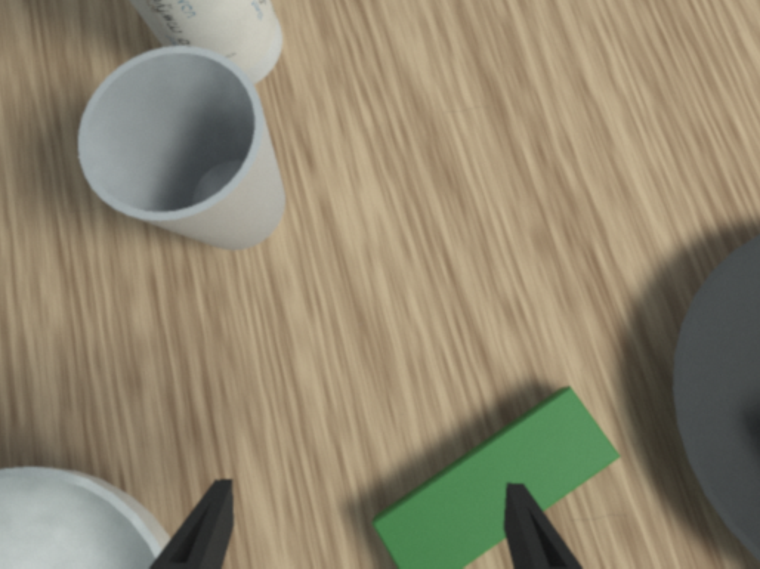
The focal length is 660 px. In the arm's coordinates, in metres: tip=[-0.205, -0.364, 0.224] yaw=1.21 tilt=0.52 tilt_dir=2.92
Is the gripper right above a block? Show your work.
Block: pixel (476, 485)
Going straight down, the gripper lands at: (395, 459)
Error right in the picture ~ 0.033 m
Error up in the picture ~ -0.008 m
Picture right, in the arm's axes = (cos(yaw), sin(yaw)) = (cos(1.21), sin(1.21)) = (0.353, 0.936)
Picture up, in the arm's axes = (-sin(yaw), cos(yaw)) = (-0.936, 0.353)
Move = error right * picture right + error up * picture up = 0.033 * (0.353, 0.936) + (-0.008) * (-0.936, 0.353) = (0.019, 0.028) m
Goal = tip + move = (-0.205, -0.364) + (0.019, 0.028) = (-0.186, -0.336) m
Length of the move = sqrt(0.019**2 + 0.028**2) = 0.034 m
Lined up (within 0.02 m)? 0.034 >= 0.02, so no
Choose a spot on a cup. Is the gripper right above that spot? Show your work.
Cup: pixel (184, 148)
Going straight down, the gripper lands at: (395, 459)
Error right in the picture ~ -0.095 m
Error up in the picture ~ 0.134 m
Picture right, in the arm's axes = (cos(yaw), sin(yaw)) = (cos(1.21), sin(1.21)) = (0.353, 0.936)
Picture up, in the arm's axes = (-sin(yaw), cos(yaw)) = (-0.936, 0.353)
Move = error right * picture right + error up * picture up = -0.095 * (0.353, 0.936) + 0.134 * (-0.936, 0.353) = (-0.159, -0.042) m
Goal = tip + move = (-0.205, -0.364) + (-0.159, -0.042) = (-0.364, -0.406) m
Length of the move = sqrt((-0.159)**2 + (-0.042)**2) = 0.164 m
Lined up (within 0.02 m)? 0.164 >= 0.02, so no
